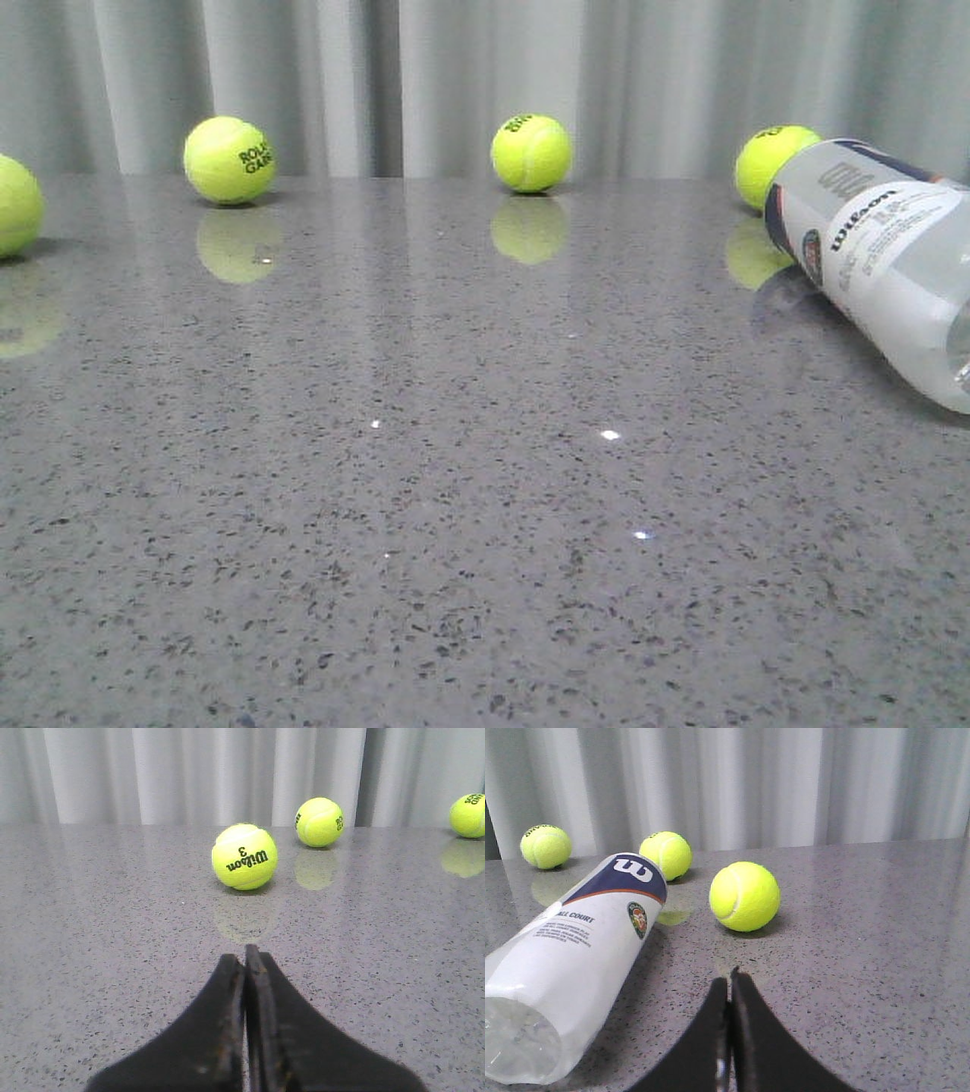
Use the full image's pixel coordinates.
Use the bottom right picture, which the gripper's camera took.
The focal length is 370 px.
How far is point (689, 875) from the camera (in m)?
0.51
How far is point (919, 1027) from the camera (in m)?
0.23
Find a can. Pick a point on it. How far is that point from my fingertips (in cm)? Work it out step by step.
Where the fingertips would meet: pixel (733, 1002), depth: about 11.7 cm
Can: pixel (569, 970), depth: about 19.3 cm
Forward = object depth - fingertip depth = 19.3 - 11.7 = 7.6 cm
Right of the fingertips: about -8.4 cm
Down from the fingertips: about 0.4 cm
Total distance = sqrt(forward^2 + right^2 + down^2) = sqrt(7.6^2 + (-8.4)^2 + 0.4^2) = 11.3 cm
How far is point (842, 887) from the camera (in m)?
0.45
